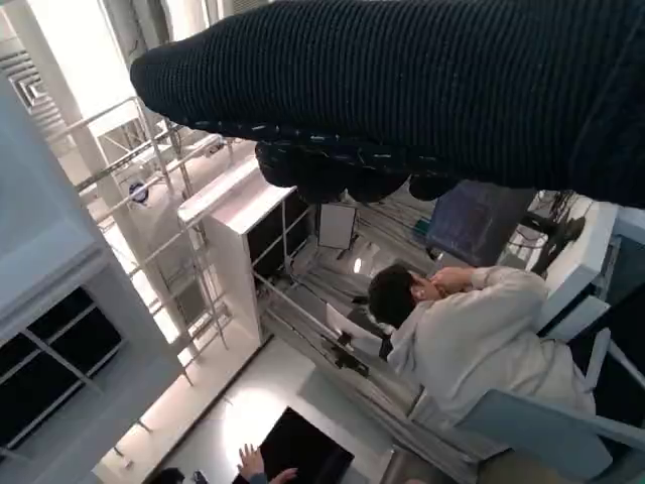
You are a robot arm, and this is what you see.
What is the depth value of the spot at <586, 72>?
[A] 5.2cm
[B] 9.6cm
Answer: A
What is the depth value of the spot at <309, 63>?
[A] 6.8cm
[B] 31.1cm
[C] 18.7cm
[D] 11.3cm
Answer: A
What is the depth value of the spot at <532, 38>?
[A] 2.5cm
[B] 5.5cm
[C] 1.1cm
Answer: B
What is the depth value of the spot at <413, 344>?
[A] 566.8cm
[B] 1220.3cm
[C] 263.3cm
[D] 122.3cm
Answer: D
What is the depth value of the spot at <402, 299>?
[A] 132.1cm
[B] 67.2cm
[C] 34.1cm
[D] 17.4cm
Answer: A
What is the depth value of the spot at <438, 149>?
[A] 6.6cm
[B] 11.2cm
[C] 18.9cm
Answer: A
